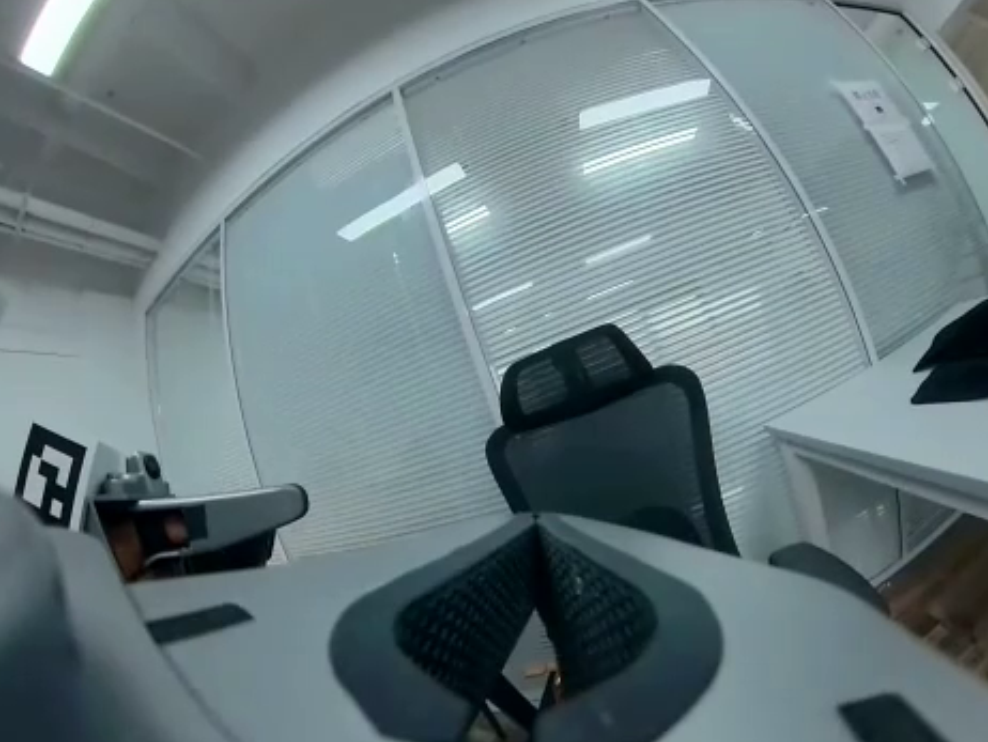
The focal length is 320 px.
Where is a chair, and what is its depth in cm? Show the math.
Pixel: (614, 441)
Opposite edges: (500, 406), (712, 447)
Size in the image = √((712 - 500)² + (447 - 406)²) = 216 px
Actual size ≈ 47.7 cm
Depth = focal length · actual size / size in the image = 320 · 47.7 / 216 = 70.7 cm
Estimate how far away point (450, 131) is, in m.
0.987
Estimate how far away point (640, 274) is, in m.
0.840
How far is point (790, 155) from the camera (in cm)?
77.6
